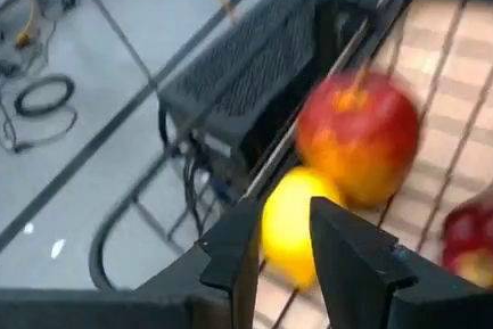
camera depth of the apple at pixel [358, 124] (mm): 198
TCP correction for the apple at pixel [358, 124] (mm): right by 47, up by 4
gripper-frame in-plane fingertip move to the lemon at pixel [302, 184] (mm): right by 19, down by 33
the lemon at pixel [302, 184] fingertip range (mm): 106
